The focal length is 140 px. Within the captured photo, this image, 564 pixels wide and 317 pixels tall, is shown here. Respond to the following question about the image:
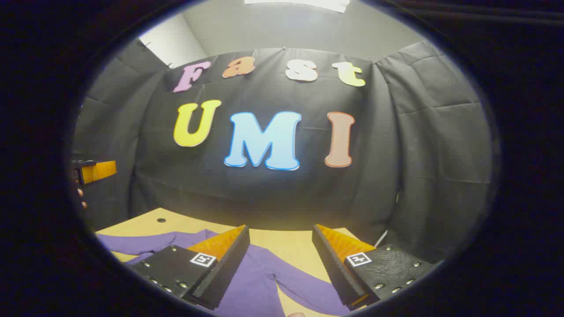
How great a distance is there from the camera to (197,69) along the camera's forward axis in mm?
708

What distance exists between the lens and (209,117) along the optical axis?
658mm

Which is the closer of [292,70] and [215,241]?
[215,241]

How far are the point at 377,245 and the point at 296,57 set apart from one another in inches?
56.39

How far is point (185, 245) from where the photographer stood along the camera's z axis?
35.9 centimetres

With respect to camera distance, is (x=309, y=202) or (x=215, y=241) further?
(x=309, y=202)

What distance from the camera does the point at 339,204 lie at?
0.648m

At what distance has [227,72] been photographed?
0.705 metres

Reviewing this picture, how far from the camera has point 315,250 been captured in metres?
0.472

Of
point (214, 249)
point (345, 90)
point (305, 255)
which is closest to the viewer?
point (214, 249)

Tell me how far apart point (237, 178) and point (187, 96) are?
2.325 feet

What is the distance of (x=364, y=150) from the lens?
0.633 m

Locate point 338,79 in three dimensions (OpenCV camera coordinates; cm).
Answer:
(33.1, -56.0, 66.5)

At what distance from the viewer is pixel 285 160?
0.619 meters

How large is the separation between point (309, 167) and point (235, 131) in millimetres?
402

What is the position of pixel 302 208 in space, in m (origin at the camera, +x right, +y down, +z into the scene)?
(0.095, 0.251, 0.644)

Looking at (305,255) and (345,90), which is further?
(345,90)

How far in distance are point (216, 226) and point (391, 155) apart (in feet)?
3.352

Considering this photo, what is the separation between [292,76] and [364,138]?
55.7cm

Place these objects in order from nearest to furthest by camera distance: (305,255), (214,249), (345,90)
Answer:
(214,249) → (305,255) → (345,90)

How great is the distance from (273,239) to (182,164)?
0.642 metres

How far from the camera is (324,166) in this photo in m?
0.634

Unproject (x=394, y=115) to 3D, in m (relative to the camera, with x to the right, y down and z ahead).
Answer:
(0.688, -0.329, 0.627)
